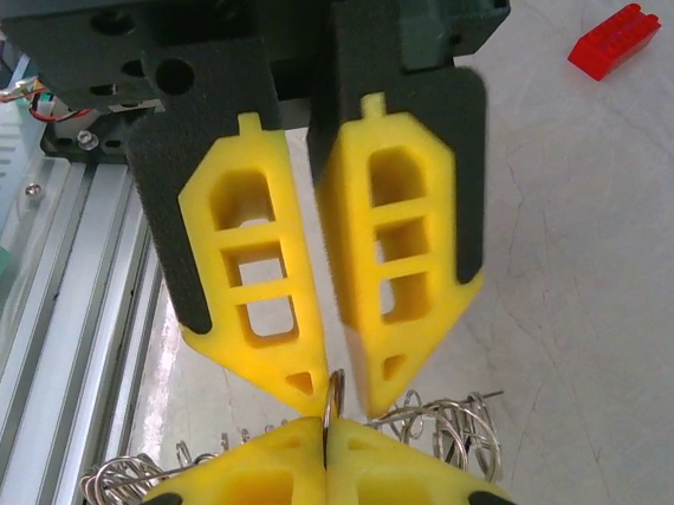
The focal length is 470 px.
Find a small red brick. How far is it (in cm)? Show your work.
Location: (614, 41)
Endpoints: (579, 68), (648, 14)
Span in pixels = sqrt((648 - 579)**2 + (68 - 14)**2) = 88 px
Physical span ~ 6.8 cm
Distance = focal length * physical span / span in pixels = 470 * 6.8 / 88 = 36.3 cm
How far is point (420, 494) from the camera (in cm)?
7.0
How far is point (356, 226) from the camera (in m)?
0.086
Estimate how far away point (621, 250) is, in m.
0.300
